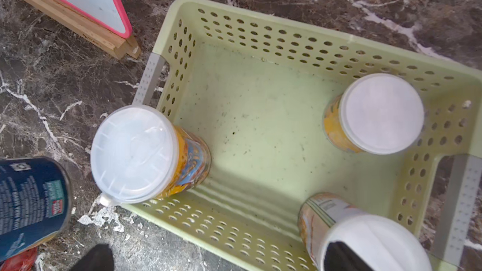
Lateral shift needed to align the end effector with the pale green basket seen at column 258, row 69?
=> right: 5.3 cm
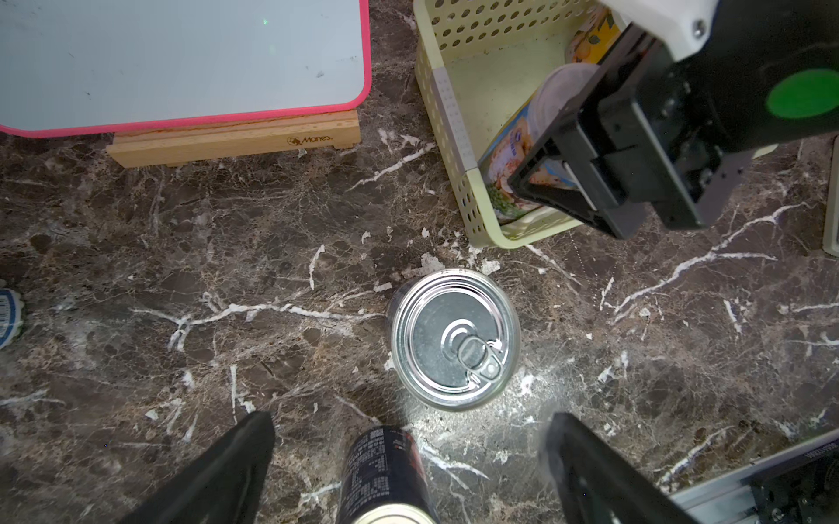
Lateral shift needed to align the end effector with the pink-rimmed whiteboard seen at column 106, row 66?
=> left: 19.5 cm
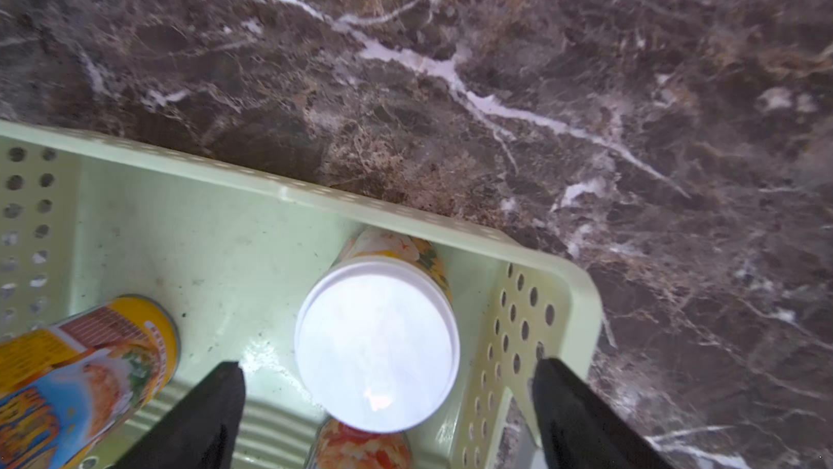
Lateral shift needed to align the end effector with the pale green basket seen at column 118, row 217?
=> left: 17.4 cm
